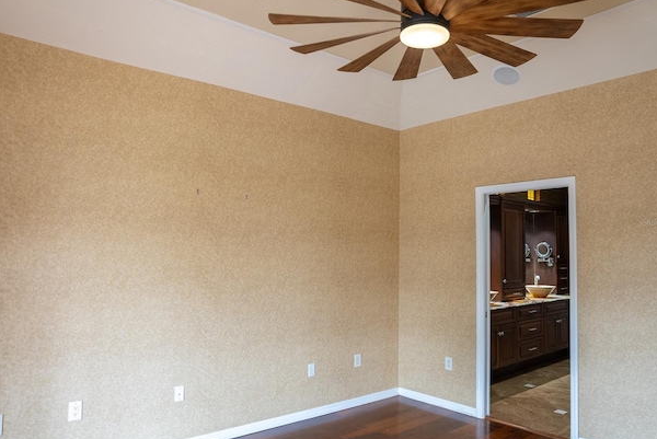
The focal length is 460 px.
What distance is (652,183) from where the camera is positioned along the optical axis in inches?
131

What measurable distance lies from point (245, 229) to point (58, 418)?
1.85 meters

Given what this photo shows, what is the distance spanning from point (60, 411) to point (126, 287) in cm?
87

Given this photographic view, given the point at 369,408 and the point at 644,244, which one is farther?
the point at 369,408

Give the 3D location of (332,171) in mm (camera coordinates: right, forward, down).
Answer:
(38, 4557, -474)

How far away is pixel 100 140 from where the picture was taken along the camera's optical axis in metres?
3.23

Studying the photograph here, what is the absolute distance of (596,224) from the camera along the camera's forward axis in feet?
11.8

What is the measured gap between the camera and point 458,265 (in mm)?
4570

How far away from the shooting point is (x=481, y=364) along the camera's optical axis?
4307 mm

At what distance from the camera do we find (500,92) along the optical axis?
13.7 feet

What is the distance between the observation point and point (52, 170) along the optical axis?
3.05 m

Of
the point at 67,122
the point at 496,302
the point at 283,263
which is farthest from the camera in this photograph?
the point at 496,302

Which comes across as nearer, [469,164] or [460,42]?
[460,42]

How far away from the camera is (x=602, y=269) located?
355 cm

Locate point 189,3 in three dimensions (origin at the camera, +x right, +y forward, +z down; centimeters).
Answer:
(-94, 315, -146)

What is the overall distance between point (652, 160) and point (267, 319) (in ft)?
10.5

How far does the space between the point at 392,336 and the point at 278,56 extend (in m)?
3.05

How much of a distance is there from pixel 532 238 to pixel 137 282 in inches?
239

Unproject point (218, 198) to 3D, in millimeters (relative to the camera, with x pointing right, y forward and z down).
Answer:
(-896, 3777, -169)

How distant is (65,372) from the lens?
3.04 m

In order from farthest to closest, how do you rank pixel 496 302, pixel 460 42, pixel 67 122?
pixel 496 302, pixel 67 122, pixel 460 42

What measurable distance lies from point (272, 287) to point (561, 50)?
9.89 feet

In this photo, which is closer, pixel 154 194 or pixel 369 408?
pixel 154 194
